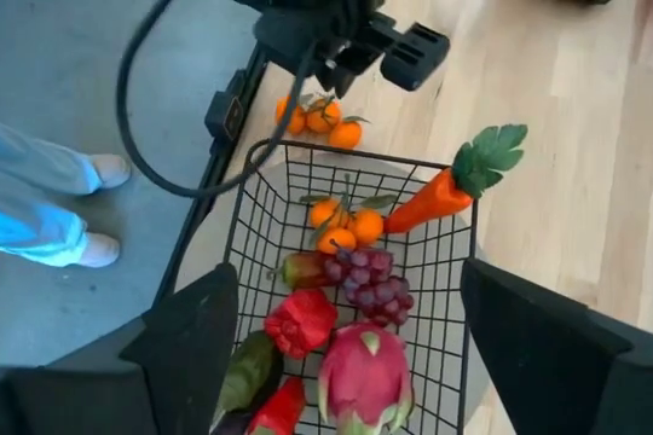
**If you packed items into a bag while scanning the picture left to right, would the pink dragon fruit @ (x=367, y=388) go in after the carrot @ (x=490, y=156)?**
No.

**Swiping on a touchscreen showing this image from the red pepper @ (x=299, y=325) straight over to the carrot, would the swipe go right or left?**
Right.

